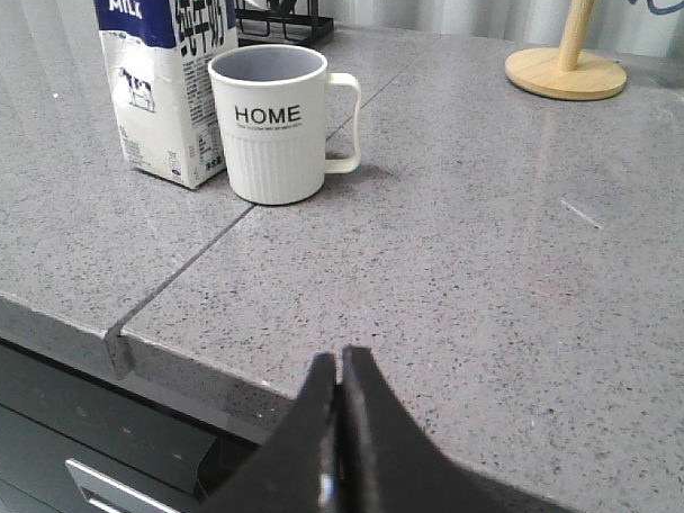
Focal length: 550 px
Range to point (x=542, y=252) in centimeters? ~36.9 cm
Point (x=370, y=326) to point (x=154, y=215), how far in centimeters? ~19.2 cm
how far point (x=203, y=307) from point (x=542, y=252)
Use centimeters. ~22.1 cm
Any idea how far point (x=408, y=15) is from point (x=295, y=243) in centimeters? ~53.8 cm
